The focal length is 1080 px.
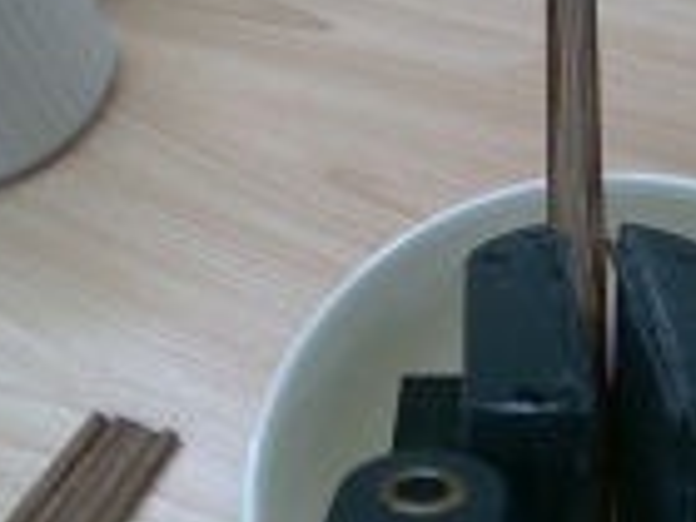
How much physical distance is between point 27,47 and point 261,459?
17.8cm

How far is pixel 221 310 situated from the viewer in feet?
0.979

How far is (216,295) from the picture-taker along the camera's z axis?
0.991 feet

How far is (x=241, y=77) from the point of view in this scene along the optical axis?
35.3cm

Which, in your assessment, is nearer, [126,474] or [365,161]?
[126,474]

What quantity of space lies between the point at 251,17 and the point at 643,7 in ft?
0.429

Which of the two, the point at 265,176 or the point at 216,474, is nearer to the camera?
the point at 216,474

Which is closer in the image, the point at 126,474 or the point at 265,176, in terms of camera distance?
the point at 126,474

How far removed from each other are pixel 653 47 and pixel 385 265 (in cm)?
15.5

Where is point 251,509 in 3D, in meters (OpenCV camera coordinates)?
(-0.015, 0.041, 0.182)

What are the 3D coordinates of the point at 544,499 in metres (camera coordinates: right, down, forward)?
(0.014, 0.017, 0.077)

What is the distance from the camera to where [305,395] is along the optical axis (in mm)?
200

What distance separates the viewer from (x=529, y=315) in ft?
0.289

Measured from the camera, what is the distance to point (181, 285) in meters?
0.307

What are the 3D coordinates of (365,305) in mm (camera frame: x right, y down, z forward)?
(4, 8, 208)

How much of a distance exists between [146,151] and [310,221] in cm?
6.4

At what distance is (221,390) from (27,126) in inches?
4.23

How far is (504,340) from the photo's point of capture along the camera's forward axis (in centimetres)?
8.5

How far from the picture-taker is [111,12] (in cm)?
38.8

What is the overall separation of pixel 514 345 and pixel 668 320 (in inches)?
0.51

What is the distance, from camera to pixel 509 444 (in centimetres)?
7.6
